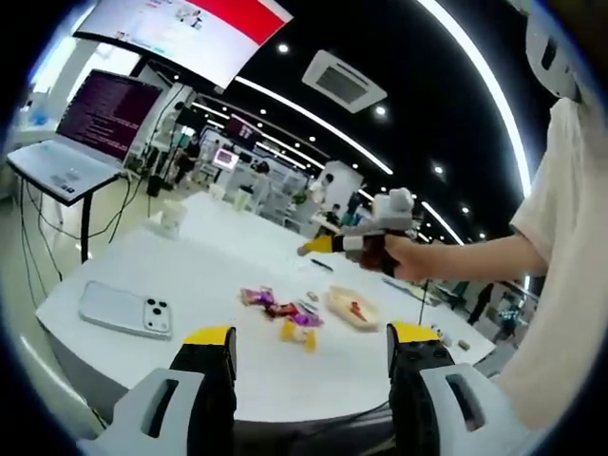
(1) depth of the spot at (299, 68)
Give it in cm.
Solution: Somewhere near 244.6 cm.
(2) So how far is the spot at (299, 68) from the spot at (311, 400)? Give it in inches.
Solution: About 142.7 in apart.
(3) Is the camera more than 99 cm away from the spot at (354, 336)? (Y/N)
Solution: N.
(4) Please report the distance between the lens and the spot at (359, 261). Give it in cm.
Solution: Around 34.7 cm.
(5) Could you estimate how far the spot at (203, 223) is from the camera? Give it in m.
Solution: The spot at (203, 223) sits about 0.653 m away.
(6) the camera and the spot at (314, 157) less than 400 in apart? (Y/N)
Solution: Y.
